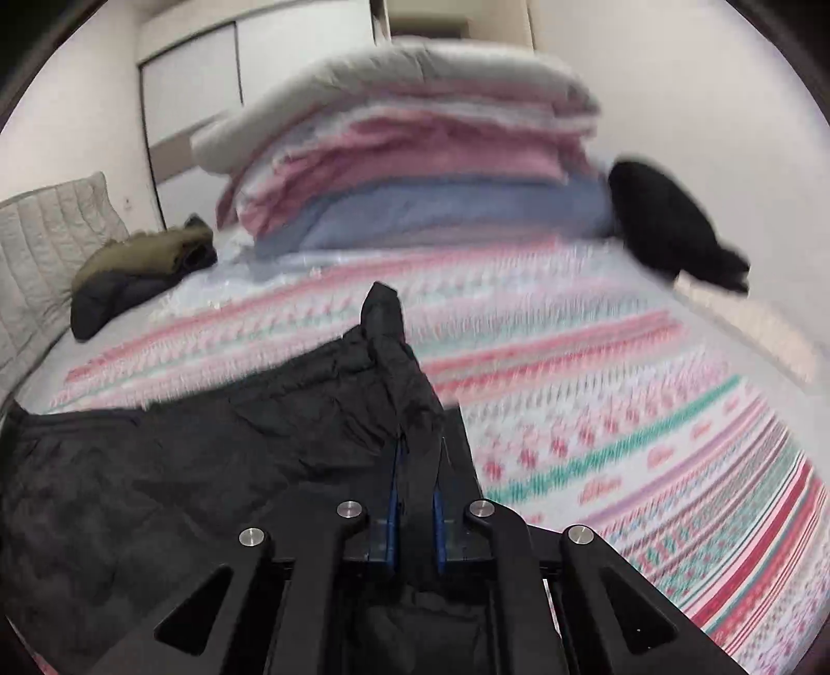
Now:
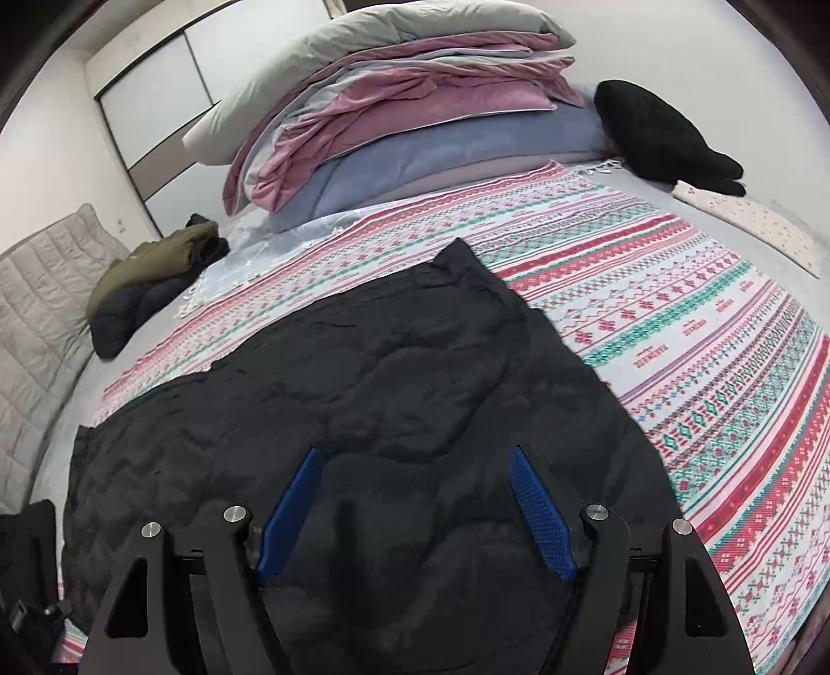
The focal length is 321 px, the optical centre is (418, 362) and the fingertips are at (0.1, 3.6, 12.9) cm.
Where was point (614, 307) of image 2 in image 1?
[574, 422]
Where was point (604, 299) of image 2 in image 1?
[565, 411]
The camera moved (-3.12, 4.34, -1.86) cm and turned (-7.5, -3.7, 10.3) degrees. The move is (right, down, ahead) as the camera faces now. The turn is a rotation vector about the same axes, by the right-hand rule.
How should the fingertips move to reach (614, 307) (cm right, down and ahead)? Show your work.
Match in image 1: (574, 422)
Lens distortion: too large to triangulate
Estimated depth ≈ 24.3 cm
Right of the camera ≈ 17.3 cm
Down from the camera ≈ -4.9 cm
From the fingertips = (right, down, depth) − fingertips = (17.3, -4.9, 24.3) − (0.1, 3.6, 12.9) = (17.2, -8.5, 11.4) cm
Between the fingers? no
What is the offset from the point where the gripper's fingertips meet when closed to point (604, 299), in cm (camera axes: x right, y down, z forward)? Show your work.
Match in image 1: (565, 411)
Lens distortion: too large to triangulate
Estimated depth ≈ 25.2 cm
Right of the camera ≈ 16.8 cm
Down from the camera ≈ -5.7 cm
From the fingertips = (right, down, depth) − fingertips = (16.8, -5.7, 25.2) − (0.1, 3.6, 12.9) = (16.7, -9.3, 12.3) cm
Between the fingers? no
